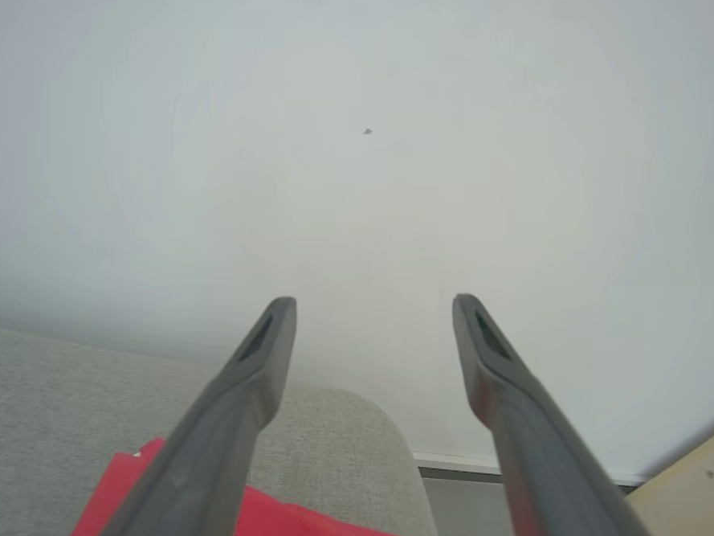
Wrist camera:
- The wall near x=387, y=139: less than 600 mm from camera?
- Yes.
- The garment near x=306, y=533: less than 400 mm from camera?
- Yes.
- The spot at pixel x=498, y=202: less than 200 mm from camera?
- No.
